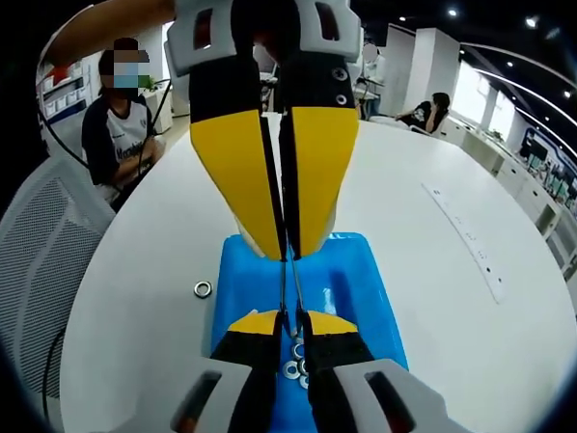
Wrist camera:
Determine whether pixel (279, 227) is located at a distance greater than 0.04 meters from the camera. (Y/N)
Y
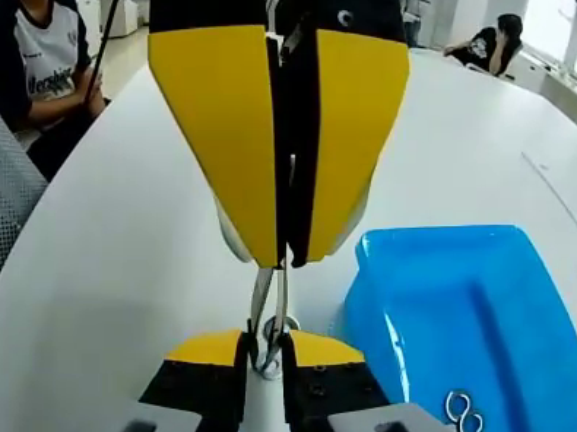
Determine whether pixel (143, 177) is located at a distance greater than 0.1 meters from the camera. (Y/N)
Y
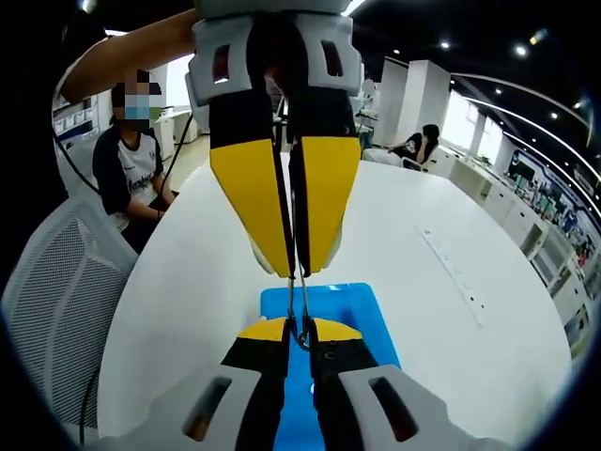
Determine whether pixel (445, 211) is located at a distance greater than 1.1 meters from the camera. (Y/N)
N
